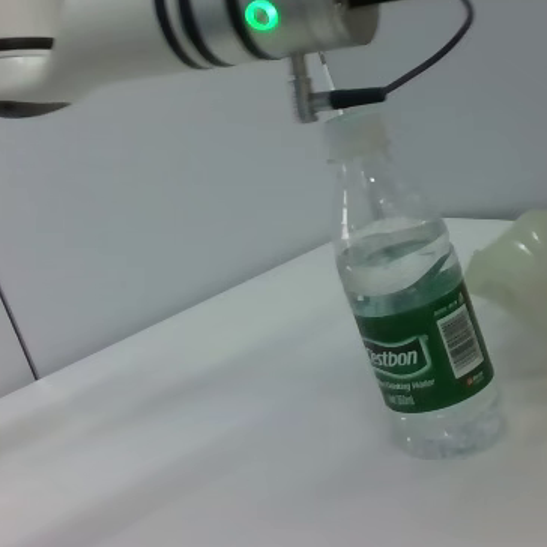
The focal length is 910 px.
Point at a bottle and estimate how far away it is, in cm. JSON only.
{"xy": [400, 269], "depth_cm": 44.2}
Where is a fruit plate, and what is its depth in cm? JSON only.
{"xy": [537, 271], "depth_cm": 57.8}
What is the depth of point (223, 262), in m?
0.960
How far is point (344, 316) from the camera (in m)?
0.743
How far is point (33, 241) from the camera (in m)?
0.872
